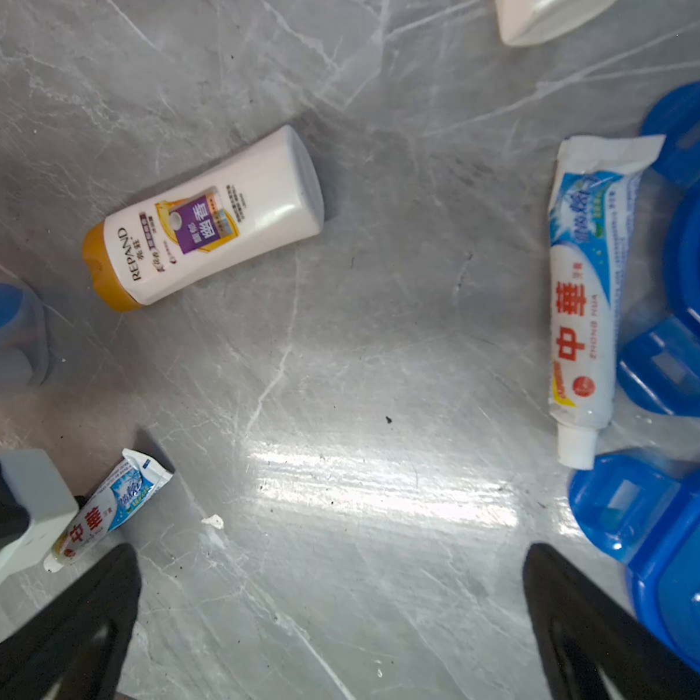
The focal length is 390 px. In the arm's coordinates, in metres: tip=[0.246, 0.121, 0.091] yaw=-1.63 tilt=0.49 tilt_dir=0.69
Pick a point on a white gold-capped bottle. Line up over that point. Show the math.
White gold-capped bottle: at (206, 218)
Going straight down, the gripper lands at: (397, 445)
Gap right in the picture ≈ -0.074 m
Gap up in the picture ≈ 0.089 m
Picture right, in the arm's axes = (cos(yaw), sin(yaw)) = (cos(-1.63), sin(-1.63)) = (-0.059, -0.998)
Picture up, in the arm's axes = (-sin(yaw), cos(yaw)) = (0.998, -0.059)
Move = gap right × picture right + gap up × picture up = -0.074 × (-0.059, -0.998) + 0.089 × (0.998, -0.059) = (0.093, 0.069) m
Target = tip + move = (0.246, 0.121) + (0.093, 0.069) = (0.339, 0.190) m
Distance to move = √(0.093² + 0.069²) = 0.116 m
Lined up before the move (within 0.02 m)? 0.116 ≥ 0.02, so no
